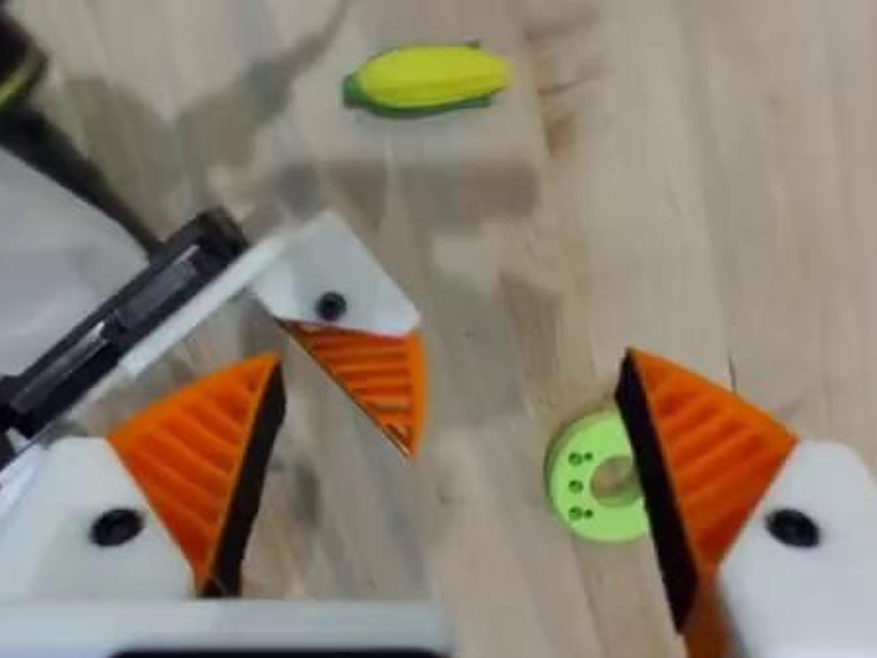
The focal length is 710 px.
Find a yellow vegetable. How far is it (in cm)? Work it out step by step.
Position in the image: (429, 78)
Endpoints: (341, 87), (509, 75)
Span in the image = sqrt((509 - 341)^2 + (87 - 75)^2) = 168 px
Real span: about 9.0 cm
Distance = focal length * real span / span in the image = 710 * 9.0 / 168 = 38.0 cm
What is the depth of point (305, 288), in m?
0.24
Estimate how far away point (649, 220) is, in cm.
43.5
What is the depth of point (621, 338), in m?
0.45
